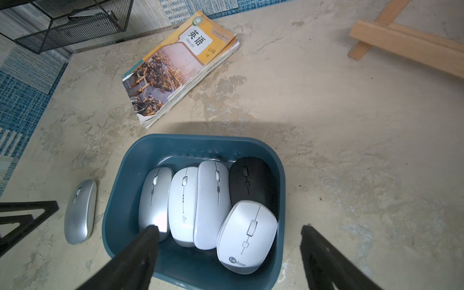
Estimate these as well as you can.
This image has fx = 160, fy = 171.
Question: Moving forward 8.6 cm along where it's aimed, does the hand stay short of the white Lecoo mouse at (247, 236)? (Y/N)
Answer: N

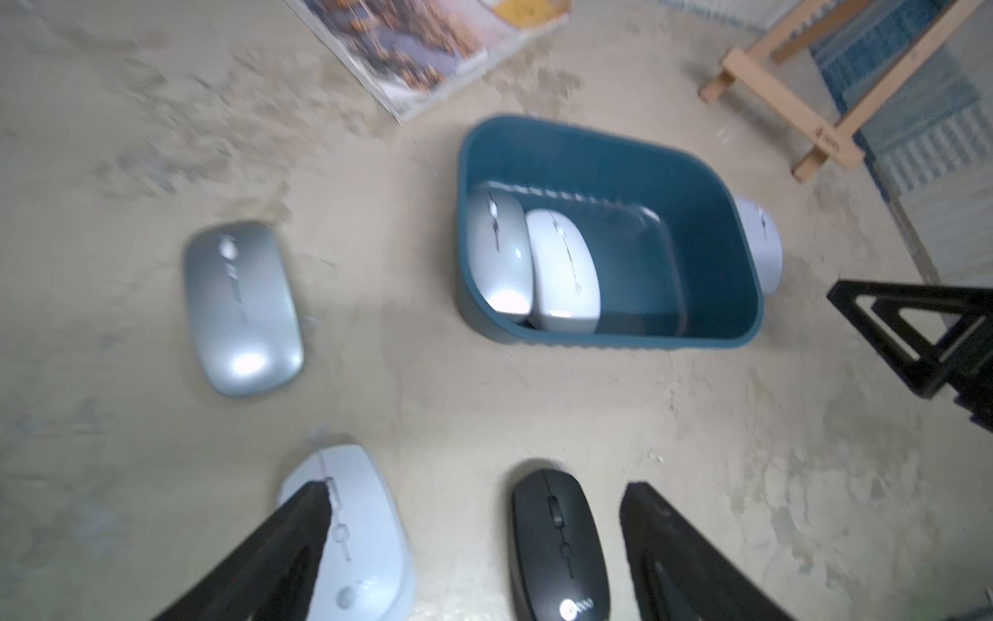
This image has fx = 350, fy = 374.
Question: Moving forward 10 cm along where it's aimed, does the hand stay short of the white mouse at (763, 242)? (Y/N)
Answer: Y

